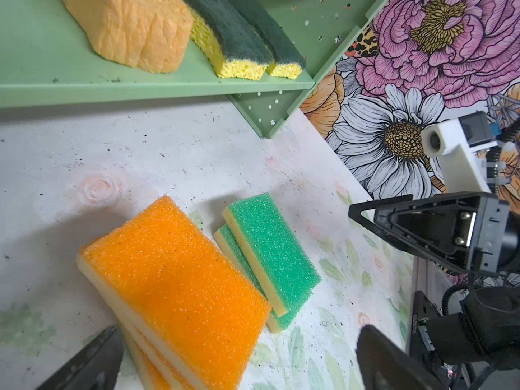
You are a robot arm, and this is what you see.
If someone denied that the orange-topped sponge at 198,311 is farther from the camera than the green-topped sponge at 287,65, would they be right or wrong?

Right

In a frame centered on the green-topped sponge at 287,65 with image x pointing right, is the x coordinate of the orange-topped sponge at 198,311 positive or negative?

Negative

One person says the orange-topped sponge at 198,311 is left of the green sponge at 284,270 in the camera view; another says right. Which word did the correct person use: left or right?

Left

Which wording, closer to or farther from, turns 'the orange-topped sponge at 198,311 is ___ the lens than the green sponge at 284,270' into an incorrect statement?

Farther from

